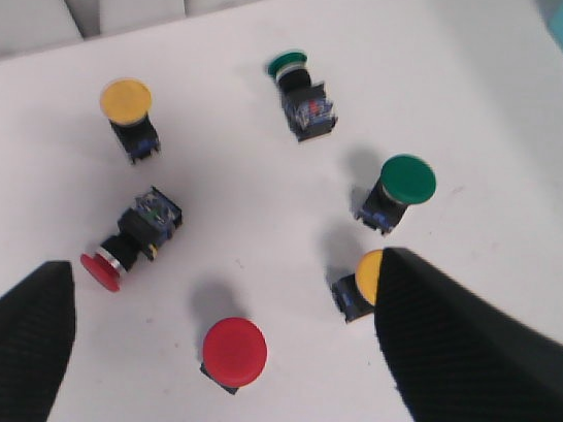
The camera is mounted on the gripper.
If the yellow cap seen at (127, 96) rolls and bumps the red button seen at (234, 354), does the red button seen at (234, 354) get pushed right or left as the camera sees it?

right

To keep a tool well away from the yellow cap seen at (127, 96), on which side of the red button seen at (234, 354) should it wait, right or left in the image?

right

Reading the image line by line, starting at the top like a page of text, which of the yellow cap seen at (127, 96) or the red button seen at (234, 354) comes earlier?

the yellow cap

